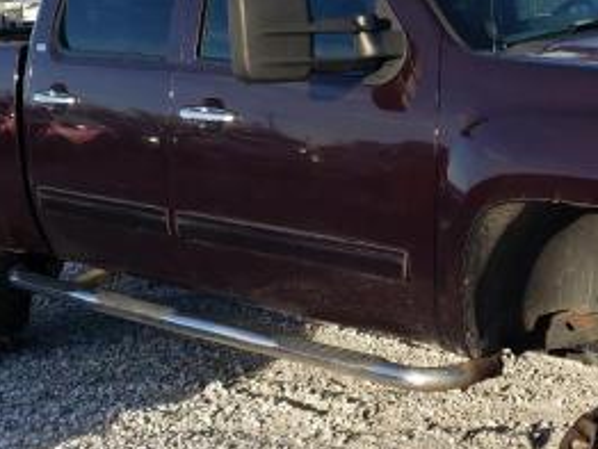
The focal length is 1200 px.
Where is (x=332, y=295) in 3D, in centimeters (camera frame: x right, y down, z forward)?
(11, 24, 404)

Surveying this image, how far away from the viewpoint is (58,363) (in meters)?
5.99

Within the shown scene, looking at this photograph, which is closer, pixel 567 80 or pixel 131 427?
pixel 567 80

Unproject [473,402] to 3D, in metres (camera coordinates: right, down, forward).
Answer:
(0.73, 0.75, 5.01)

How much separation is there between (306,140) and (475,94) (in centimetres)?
70

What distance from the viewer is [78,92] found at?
4939 millimetres

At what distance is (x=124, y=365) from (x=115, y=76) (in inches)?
65.3

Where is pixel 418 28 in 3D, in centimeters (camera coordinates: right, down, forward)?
(37, -60, 369)

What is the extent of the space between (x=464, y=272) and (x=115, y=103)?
1.78m

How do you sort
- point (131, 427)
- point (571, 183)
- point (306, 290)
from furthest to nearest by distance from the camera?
point (131, 427)
point (306, 290)
point (571, 183)

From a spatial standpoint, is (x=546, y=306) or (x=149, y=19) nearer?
(x=546, y=306)

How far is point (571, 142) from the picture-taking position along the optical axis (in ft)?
10.3

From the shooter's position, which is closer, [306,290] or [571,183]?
[571,183]

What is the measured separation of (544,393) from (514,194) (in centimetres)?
197

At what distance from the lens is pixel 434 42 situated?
364 cm

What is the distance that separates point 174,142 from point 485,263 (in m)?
1.44

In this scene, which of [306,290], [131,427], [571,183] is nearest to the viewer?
[571,183]

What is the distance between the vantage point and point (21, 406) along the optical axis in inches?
211

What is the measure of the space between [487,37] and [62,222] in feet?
7.33

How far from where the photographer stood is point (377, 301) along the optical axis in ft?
12.7

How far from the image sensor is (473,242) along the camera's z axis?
349 centimetres

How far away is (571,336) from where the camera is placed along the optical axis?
11.8ft

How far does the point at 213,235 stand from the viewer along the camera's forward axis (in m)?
4.42
